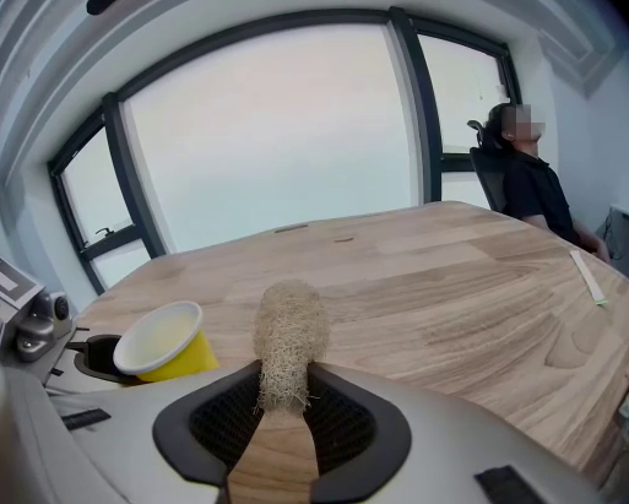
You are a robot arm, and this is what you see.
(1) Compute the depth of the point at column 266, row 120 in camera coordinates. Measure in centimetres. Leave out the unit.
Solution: 78.7
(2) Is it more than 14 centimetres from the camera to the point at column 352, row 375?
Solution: No.
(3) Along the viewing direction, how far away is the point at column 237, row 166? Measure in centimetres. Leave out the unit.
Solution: 85.1
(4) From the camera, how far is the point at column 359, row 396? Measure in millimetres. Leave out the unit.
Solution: 60
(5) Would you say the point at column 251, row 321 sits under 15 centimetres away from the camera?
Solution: No.
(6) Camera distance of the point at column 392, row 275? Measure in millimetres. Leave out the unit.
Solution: 277
